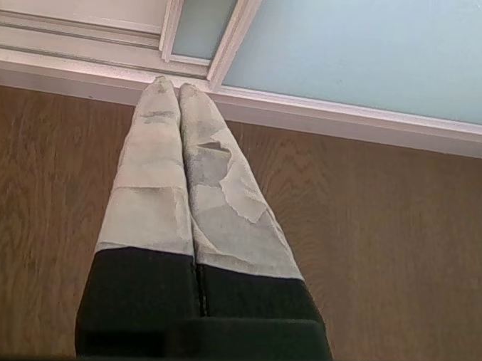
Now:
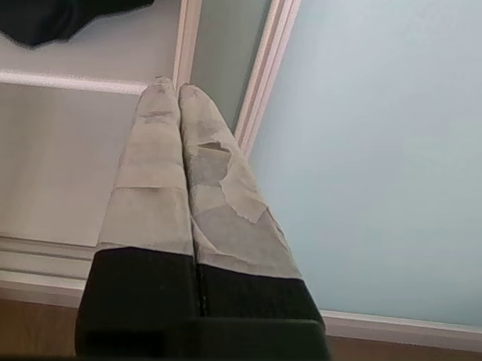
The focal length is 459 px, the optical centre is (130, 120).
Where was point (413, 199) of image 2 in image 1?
out of view
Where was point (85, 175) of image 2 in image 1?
out of view
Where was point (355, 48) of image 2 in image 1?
out of view
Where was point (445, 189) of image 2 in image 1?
out of view
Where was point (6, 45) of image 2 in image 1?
out of view
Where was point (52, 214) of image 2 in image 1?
out of view
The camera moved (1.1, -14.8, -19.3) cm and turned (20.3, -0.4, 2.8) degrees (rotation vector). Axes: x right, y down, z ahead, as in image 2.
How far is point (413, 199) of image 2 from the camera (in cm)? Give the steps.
Same point in image 1: out of view, so can't triangulate
Depth ≈ 60.5 cm
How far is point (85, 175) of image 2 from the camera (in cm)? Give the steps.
Same point in image 1: out of view, so can't triangulate
Depth ≈ 107.4 cm
